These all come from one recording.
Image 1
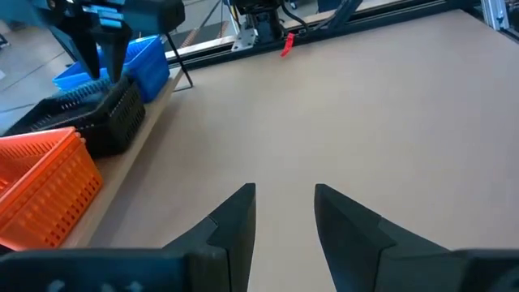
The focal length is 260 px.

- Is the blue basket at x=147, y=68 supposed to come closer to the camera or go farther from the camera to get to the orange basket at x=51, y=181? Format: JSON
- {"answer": "closer"}
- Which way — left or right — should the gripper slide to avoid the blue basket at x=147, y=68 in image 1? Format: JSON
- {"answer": "right"}
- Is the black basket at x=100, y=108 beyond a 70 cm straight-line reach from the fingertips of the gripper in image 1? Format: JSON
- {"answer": false}
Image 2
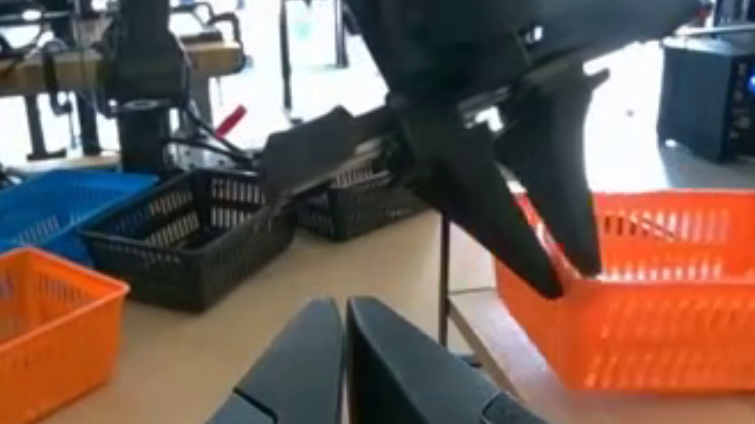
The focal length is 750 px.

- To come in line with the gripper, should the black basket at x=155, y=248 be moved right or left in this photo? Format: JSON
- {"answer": "right"}
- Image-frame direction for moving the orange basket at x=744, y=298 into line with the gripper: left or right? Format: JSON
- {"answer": "left"}
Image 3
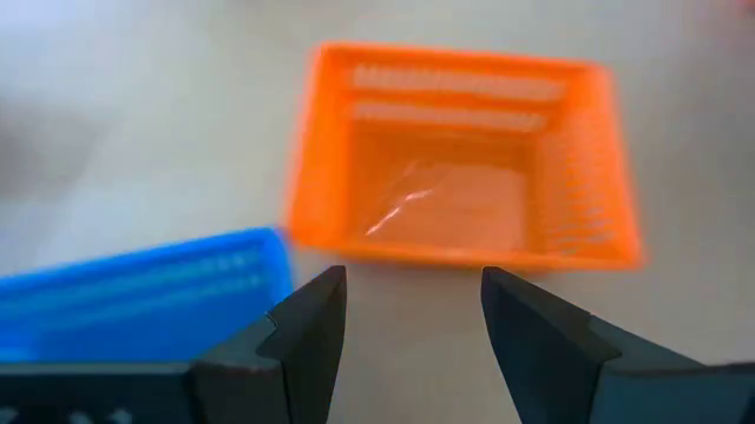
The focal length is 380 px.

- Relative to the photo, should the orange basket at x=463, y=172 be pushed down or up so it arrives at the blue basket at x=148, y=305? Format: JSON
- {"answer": "down"}
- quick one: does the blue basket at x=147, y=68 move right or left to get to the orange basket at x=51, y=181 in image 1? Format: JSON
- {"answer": "left"}
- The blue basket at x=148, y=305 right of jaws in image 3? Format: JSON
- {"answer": false}
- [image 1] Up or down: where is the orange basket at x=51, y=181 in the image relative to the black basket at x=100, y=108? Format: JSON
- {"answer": "down"}
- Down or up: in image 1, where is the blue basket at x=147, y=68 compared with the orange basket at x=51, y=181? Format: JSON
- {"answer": "up"}
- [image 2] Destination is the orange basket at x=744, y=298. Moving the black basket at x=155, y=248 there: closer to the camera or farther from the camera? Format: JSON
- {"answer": "closer"}
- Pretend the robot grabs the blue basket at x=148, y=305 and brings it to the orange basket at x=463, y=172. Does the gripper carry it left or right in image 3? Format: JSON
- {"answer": "right"}
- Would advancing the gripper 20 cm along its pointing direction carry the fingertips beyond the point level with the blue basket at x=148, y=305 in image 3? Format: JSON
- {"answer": true}
